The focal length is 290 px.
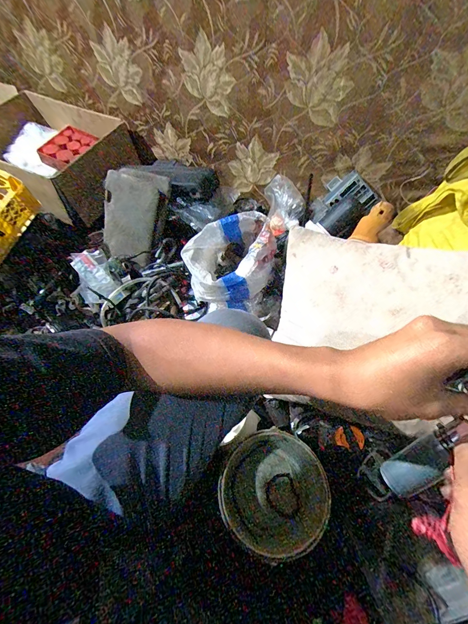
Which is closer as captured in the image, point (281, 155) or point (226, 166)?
point (281, 155)

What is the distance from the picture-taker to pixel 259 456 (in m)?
0.65

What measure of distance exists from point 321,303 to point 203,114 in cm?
65.0

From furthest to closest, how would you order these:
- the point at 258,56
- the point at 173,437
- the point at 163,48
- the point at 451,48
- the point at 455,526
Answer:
the point at 163,48
the point at 258,56
the point at 451,48
the point at 173,437
the point at 455,526

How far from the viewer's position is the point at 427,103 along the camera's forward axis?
0.61 m

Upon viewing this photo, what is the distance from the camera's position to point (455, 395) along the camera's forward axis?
0.22m

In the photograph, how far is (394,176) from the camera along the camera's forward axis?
742 millimetres

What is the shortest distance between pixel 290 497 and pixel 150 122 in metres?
1.11

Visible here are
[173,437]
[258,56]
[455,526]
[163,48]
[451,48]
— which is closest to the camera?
[455,526]

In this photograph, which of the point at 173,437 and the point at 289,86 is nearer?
the point at 173,437

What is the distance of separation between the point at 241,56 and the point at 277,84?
0.344ft

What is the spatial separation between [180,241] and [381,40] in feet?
2.02

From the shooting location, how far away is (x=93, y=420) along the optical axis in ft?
1.33

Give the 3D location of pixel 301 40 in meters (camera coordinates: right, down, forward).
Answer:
(0.149, -0.598, 0.642)

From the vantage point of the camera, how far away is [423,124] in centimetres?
64.0

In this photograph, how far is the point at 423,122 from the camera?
0.64 metres

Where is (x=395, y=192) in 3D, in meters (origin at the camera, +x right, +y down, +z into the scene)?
(0.423, -0.313, 0.766)

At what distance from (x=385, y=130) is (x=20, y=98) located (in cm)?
103.1

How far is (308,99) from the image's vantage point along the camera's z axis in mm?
699

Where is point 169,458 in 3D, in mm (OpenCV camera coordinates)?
(-88, 199, 396)

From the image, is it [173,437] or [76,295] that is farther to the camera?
[76,295]

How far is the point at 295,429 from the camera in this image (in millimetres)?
671

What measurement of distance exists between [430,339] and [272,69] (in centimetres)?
77.1
